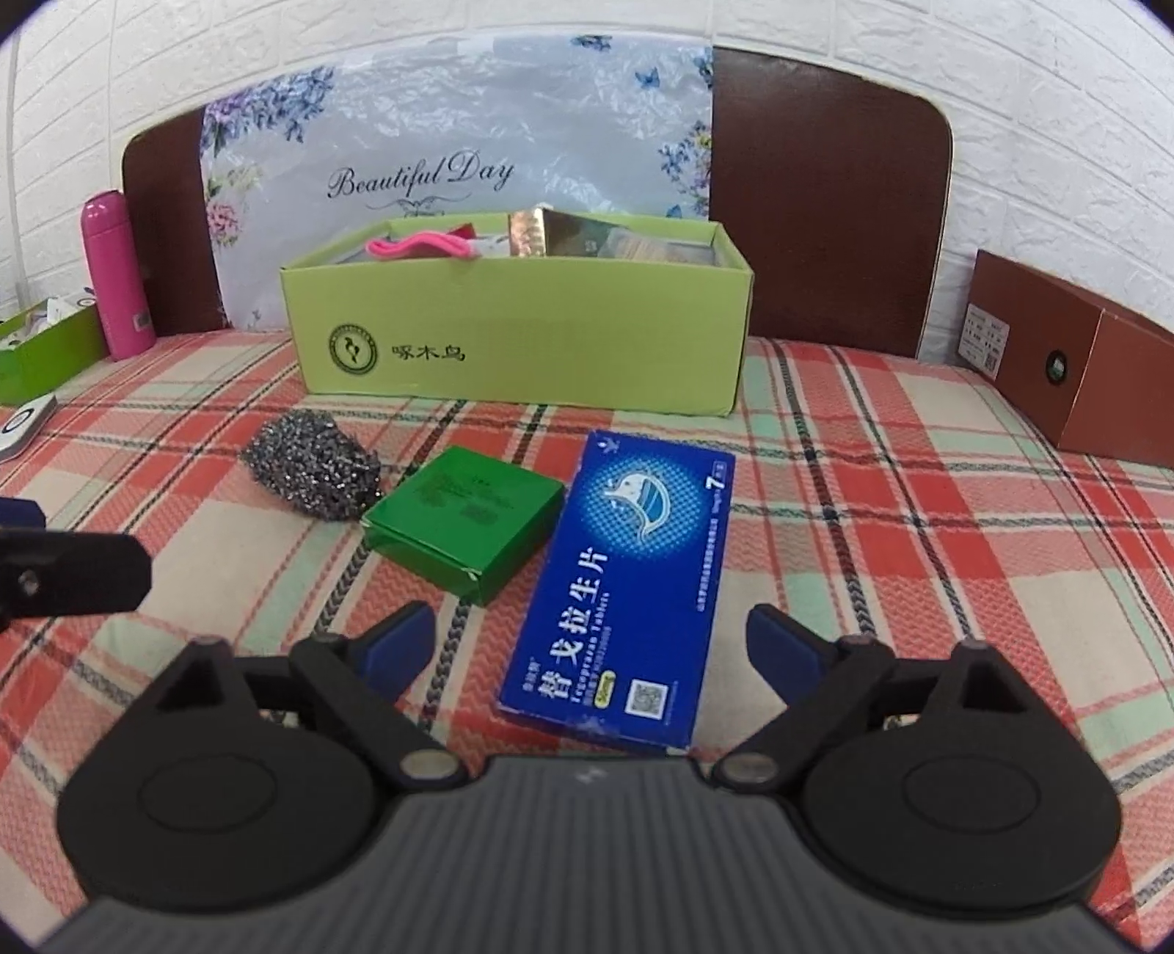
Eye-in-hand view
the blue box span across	5 cm
